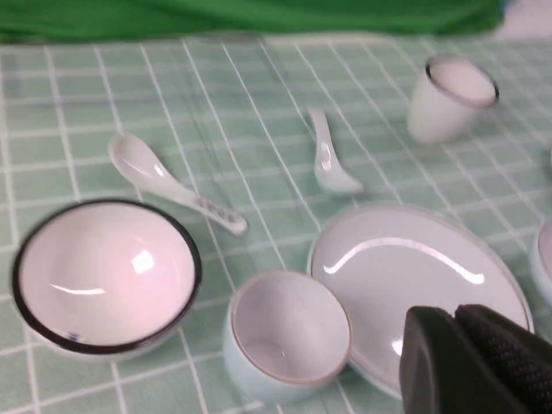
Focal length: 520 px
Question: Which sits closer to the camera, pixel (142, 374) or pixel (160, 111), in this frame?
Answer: pixel (142, 374)

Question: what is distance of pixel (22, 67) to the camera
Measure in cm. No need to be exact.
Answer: 49 cm

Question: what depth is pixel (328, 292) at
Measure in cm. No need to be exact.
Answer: 32 cm

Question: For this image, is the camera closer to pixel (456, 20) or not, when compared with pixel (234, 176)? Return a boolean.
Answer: false

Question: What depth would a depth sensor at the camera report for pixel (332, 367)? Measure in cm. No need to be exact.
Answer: 29 cm

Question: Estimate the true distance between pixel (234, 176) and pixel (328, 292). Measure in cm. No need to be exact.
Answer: 18 cm

